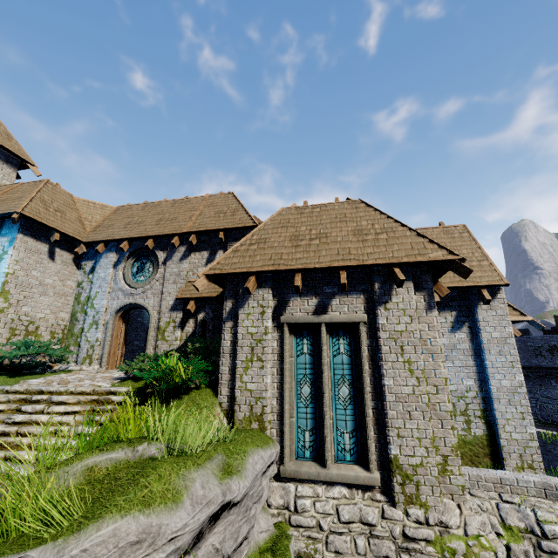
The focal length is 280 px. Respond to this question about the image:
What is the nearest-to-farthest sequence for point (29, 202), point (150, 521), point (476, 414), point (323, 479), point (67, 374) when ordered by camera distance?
1. point (150, 521)
2. point (323, 479)
3. point (476, 414)
4. point (67, 374)
5. point (29, 202)

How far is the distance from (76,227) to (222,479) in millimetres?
14280

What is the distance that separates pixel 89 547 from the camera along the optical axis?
2.85 meters

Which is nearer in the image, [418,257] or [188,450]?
[188,450]

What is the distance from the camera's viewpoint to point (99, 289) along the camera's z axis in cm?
1304

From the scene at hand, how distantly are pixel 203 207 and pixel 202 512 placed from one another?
12.9 m

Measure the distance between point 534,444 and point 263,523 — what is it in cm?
831

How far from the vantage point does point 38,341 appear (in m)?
11.2

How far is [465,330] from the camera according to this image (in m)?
9.64

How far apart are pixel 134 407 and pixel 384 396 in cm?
673

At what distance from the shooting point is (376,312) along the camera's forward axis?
7363 millimetres

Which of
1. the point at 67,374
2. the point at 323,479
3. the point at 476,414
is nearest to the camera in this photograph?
the point at 323,479

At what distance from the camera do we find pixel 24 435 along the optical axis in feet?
22.1

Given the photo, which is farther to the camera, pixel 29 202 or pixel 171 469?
pixel 29 202

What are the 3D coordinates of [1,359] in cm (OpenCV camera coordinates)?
(-946, 275, 951)

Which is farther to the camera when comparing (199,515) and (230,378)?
(230,378)

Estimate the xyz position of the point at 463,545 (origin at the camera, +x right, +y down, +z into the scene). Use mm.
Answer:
(3715, 5366, 5621)

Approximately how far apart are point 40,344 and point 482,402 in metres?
16.2

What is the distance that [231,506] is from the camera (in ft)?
14.2

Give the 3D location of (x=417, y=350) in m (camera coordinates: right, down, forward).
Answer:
(3.41, 1.75, 6.89)

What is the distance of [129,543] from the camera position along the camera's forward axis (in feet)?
9.86

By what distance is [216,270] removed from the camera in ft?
27.6

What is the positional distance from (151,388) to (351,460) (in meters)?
5.59
